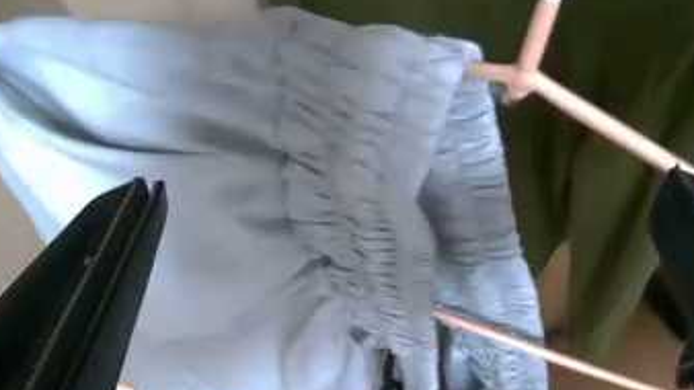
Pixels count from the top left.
Which is nearest the camera out of point (x=614, y=62) and point (x=617, y=319)?
=> Point (x=614, y=62)
the camera and point (x=502, y=35) more than 35cm apart? Write 1 for yes and 0 for no.
=> 1
Quick one: point (x=508, y=9) nearer the lens than point (x=555, y=230)? Write 1 for yes and 0 for no.
=> 1
